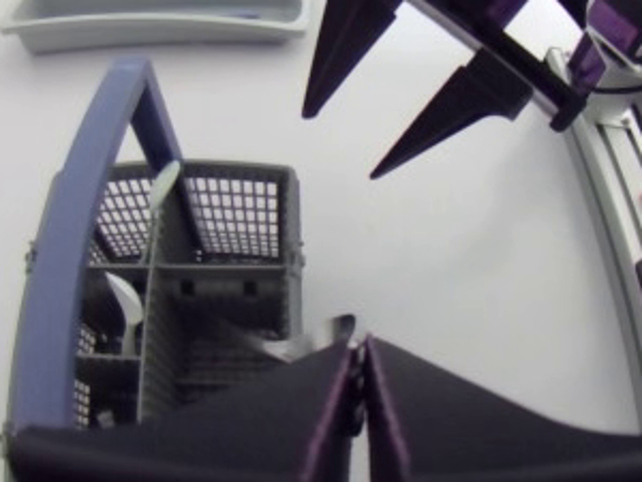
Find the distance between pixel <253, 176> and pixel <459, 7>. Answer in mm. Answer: 147 mm
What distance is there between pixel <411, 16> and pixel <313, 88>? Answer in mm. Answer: 370 mm
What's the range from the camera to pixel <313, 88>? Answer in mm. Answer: 248 mm
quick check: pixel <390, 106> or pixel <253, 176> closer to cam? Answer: pixel <253, 176>
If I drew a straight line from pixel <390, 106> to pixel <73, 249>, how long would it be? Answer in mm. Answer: 383 mm
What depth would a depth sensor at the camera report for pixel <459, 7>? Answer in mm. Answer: 193 mm
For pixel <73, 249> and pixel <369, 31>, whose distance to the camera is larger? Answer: pixel <369, 31>
